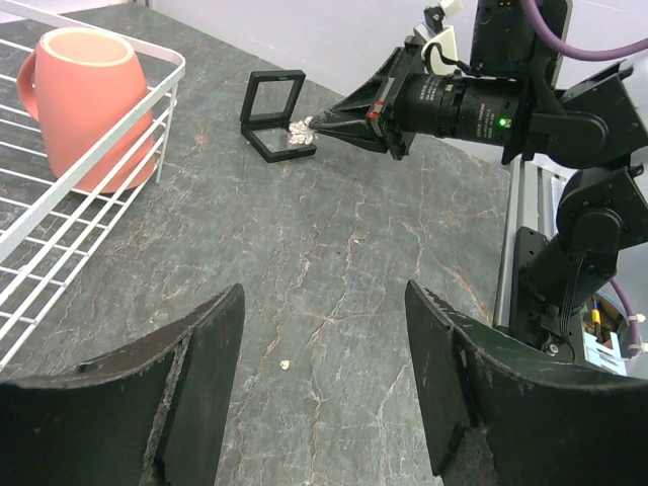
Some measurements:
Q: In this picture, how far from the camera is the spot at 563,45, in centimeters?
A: I'd estimate 28.3cm.
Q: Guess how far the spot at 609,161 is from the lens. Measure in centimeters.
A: The spot at 609,161 sits about 32.4cm away.
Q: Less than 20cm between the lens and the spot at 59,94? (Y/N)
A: N.
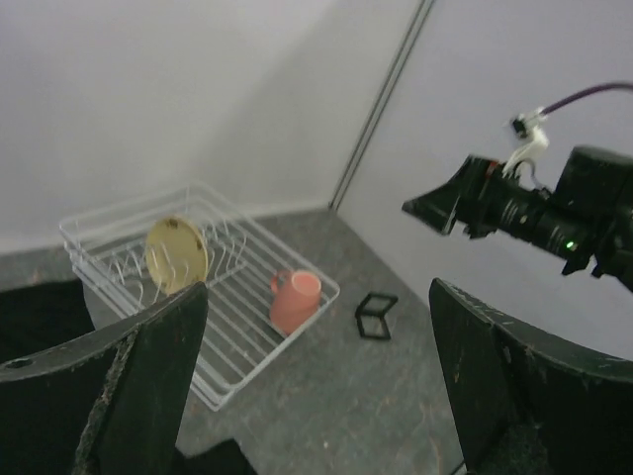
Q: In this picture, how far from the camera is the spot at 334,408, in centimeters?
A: I'd estimate 67.6cm.
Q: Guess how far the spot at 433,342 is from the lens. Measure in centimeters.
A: The spot at 433,342 sits about 89.2cm away.
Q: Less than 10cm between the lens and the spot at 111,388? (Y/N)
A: Y.
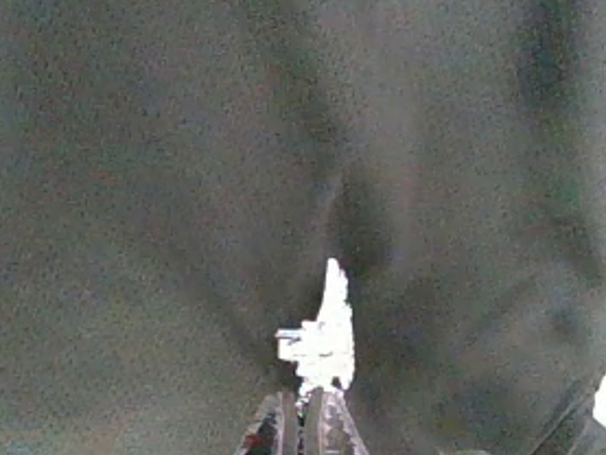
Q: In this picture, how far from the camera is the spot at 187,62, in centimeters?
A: I'd estimate 14.1cm.
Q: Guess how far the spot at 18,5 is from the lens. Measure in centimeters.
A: The spot at 18,5 sits about 12.9cm away.
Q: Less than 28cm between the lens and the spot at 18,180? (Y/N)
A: Y.
